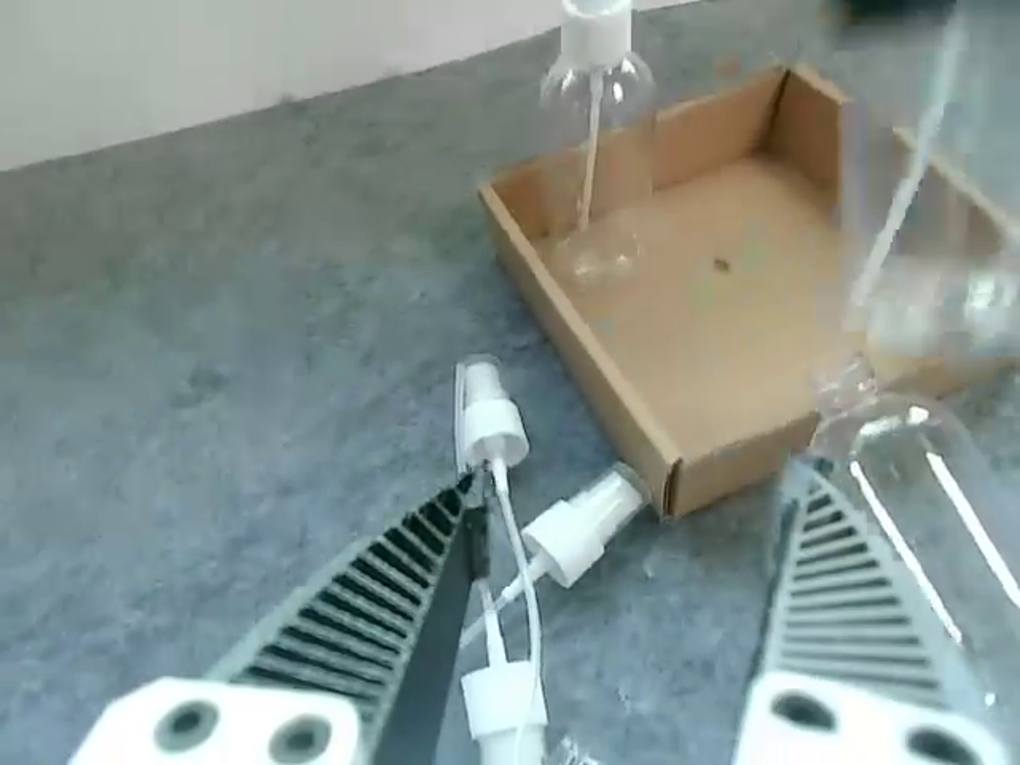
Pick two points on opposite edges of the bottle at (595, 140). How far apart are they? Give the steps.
Physical span ≈ 3.8 cm
Edge pixels: (549, 140), (652, 140)
Span in pixels = 652 - 549 = 103 px
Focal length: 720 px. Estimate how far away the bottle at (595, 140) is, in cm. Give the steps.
Depth = focal length × physical span / span in pixels = 720 × 3.8 / 103 = 26.6 cm
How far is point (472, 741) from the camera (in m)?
0.212
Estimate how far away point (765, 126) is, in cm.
33.3
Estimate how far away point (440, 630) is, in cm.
10.6
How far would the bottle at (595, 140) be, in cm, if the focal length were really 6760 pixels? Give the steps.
Depth = focal length × physical span / span in pixels = 6760 × 3.8 / 103 = 249.4 cm
